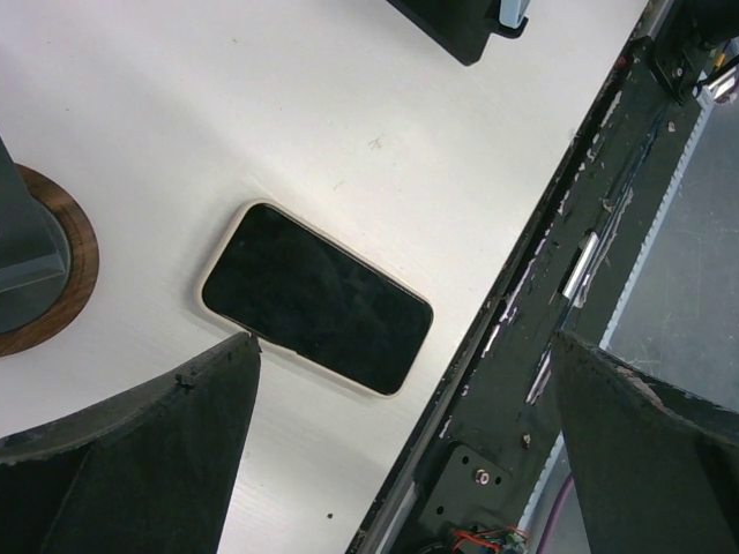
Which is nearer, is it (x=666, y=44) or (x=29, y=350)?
(x=29, y=350)

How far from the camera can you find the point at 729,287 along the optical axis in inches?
21.63

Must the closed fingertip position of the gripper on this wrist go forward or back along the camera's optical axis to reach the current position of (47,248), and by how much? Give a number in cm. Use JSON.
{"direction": "forward", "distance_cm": 4.6}

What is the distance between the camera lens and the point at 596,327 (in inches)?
17.42

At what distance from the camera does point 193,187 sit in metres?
0.29

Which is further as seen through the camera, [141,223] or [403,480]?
[403,480]

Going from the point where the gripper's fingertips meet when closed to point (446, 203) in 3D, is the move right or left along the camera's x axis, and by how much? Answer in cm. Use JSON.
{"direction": "right", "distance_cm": 4.7}

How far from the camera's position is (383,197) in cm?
34.2

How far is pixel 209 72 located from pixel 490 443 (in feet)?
1.07

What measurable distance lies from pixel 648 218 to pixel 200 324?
0.42 meters

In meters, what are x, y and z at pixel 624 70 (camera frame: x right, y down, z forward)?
(0.247, -0.200, 0.463)

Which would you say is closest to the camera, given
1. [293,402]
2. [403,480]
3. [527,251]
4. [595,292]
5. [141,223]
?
[141,223]

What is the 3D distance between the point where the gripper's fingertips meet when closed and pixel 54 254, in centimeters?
13.9

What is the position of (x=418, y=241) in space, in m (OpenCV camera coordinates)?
(0.036, -0.025, 0.356)

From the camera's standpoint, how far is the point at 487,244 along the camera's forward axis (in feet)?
1.27

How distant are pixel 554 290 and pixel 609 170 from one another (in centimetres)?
13.2

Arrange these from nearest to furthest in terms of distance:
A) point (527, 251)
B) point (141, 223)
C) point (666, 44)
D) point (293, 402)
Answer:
point (141, 223)
point (293, 402)
point (527, 251)
point (666, 44)

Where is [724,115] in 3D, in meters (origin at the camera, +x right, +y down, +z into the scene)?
(0.409, -0.186, 0.539)

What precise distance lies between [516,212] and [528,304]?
7.6 centimetres

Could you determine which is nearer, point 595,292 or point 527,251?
point 527,251

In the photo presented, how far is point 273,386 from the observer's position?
12.22 inches

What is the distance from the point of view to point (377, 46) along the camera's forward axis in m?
0.34

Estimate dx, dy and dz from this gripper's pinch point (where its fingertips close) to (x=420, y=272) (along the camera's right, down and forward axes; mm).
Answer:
(27, -22, 209)

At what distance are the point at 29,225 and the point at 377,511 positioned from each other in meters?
0.27

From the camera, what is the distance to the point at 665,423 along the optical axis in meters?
0.08

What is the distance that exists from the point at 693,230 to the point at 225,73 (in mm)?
491

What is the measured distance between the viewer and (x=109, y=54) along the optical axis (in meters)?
0.27
